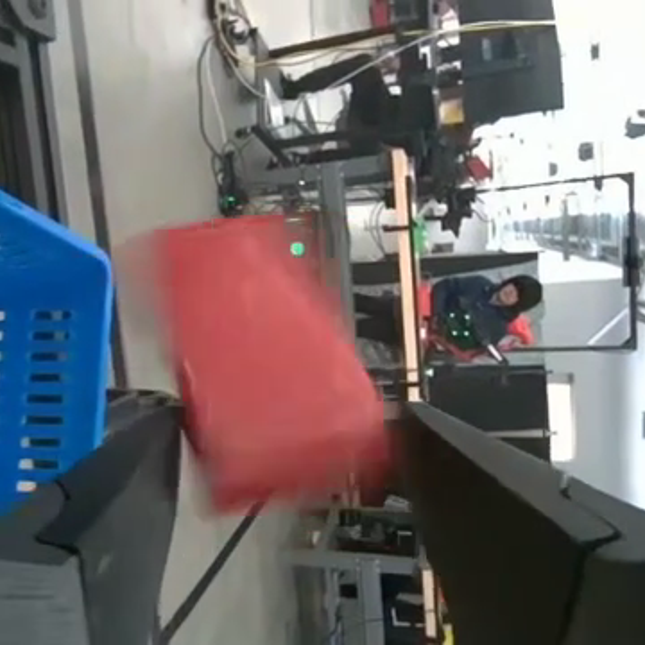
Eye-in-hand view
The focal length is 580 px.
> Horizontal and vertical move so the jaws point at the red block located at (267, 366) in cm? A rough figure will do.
Left by 1 centimeter / up by 1 centimeter.
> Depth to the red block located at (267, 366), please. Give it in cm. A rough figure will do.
11 centimeters.
